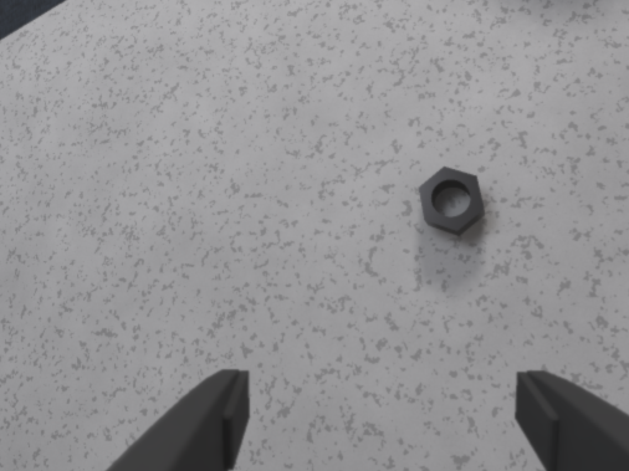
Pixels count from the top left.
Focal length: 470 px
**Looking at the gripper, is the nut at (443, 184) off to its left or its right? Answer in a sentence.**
The answer is right.

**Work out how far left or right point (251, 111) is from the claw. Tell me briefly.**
Just about 2.3 inches to the left.

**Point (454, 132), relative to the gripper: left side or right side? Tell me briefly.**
Hmm, right.

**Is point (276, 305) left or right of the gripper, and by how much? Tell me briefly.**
1.6 inches to the left to line up with point (276, 305).

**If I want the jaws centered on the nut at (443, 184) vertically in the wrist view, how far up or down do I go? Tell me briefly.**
1.4 inches up relative to the gripper axis.

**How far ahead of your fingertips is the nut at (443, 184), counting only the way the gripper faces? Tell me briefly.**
Roughly 4.2 inches.

